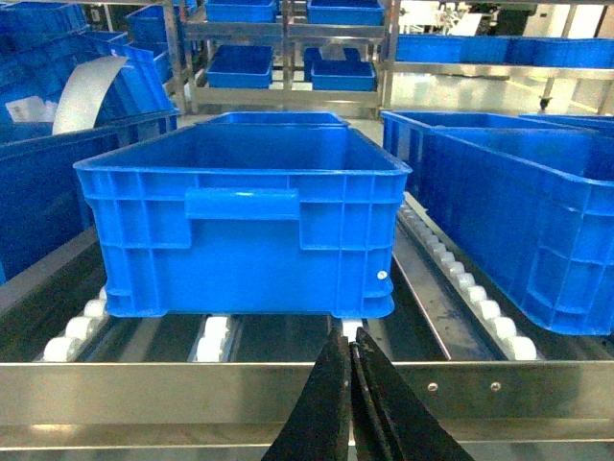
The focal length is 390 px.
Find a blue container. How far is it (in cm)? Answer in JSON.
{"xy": [247, 218], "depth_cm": 35.1}
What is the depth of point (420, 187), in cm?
82.2
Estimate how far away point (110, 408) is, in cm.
33.1
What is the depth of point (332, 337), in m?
0.09
